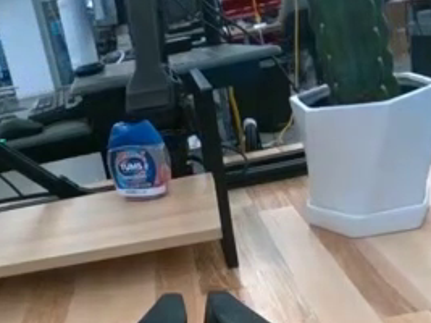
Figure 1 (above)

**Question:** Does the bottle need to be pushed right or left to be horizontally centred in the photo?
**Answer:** Right

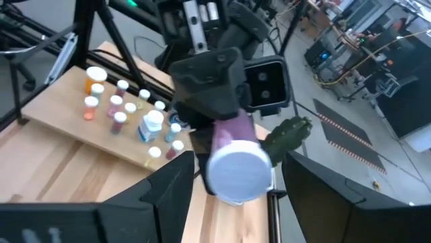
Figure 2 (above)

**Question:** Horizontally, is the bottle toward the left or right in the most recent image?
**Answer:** Left

